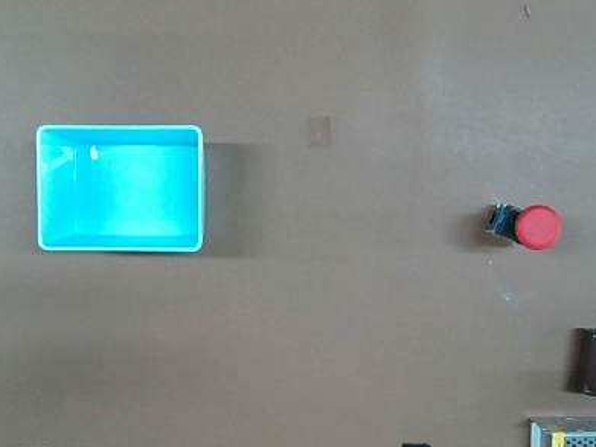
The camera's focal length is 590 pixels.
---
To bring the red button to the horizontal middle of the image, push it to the left.
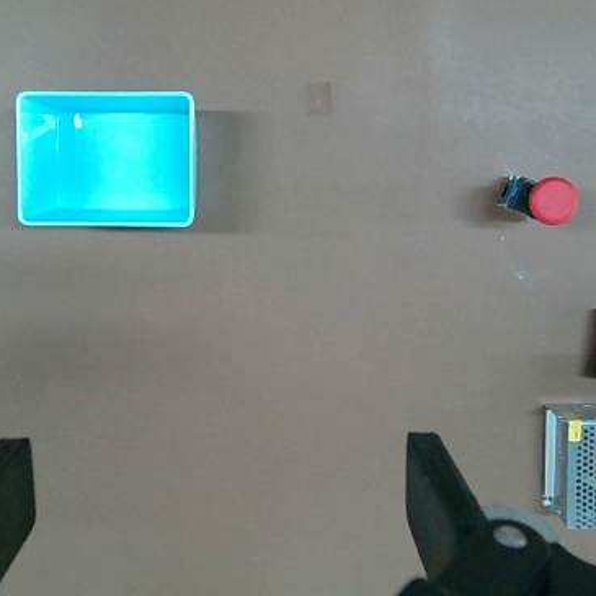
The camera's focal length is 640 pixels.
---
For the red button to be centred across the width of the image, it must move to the left.
